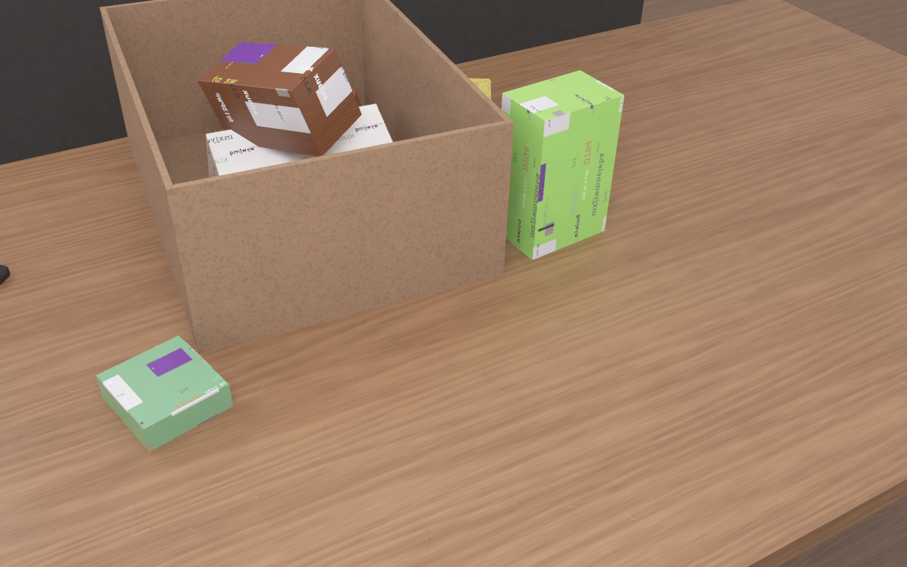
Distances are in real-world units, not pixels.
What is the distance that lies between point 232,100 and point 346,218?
174 mm

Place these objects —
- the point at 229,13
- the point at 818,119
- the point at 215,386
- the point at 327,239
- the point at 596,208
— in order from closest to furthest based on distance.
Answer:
1. the point at 215,386
2. the point at 327,239
3. the point at 596,208
4. the point at 229,13
5. the point at 818,119

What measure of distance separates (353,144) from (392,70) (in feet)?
0.606

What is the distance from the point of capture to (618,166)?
3.588ft

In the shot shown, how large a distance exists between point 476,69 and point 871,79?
55.2 cm

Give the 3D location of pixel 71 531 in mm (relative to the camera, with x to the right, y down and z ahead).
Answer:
(-275, 179, 667)

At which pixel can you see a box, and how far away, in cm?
(560,161), 88.6 cm

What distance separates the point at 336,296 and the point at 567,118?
26.9cm

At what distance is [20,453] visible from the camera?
0.725 metres

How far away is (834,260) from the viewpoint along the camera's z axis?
952 millimetres

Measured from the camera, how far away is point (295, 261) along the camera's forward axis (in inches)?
31.70

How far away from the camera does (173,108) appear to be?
109.7 centimetres

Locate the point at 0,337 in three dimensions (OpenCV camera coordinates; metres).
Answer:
(-0.406, 0.048, 0.832)

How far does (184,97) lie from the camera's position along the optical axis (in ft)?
3.592

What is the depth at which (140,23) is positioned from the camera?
3.365ft

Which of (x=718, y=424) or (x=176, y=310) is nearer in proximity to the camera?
(x=718, y=424)

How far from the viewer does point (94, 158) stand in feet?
3.552

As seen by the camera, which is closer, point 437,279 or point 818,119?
point 437,279
